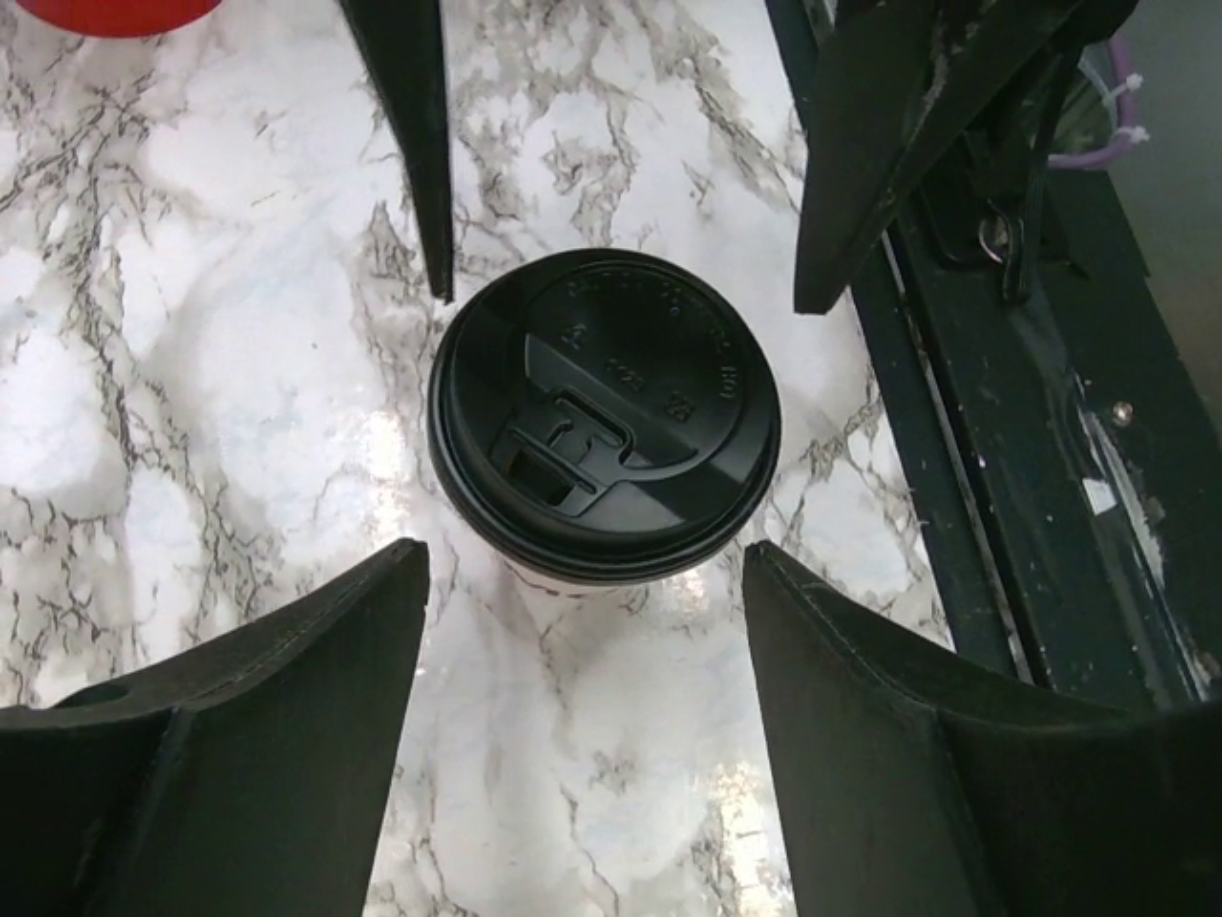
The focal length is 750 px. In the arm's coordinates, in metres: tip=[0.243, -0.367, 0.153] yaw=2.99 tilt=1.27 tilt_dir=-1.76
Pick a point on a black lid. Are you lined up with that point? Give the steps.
Black lid: at (604, 409)
Spot straight below the gripper: (575, 595)
Gap right in the picture ≈ 0.005 m
Gap up in the picture ≈ 0.040 m
Picture right, in the arm's axes = (cos(yaw), sin(yaw)) = (cos(2.99), sin(2.99)) = (-0.989, 0.151)
Picture up, in the arm's axes = (-sin(yaw), cos(yaw)) = (-0.151, -0.989)
Move = gap right × picture right + gap up × picture up = 0.005 × (-0.989, 0.151) + 0.040 × (-0.151, -0.989) = (-0.011, -0.039) m
New position = tip + move = (0.243, -0.367) + (-0.011, -0.039) = (0.232, -0.406) m
Length of the move = √((-0.011)² + (-0.039)²) = 0.041 m
Lined up (within 0.02 m)? 0.041 ≥ 0.02, so no
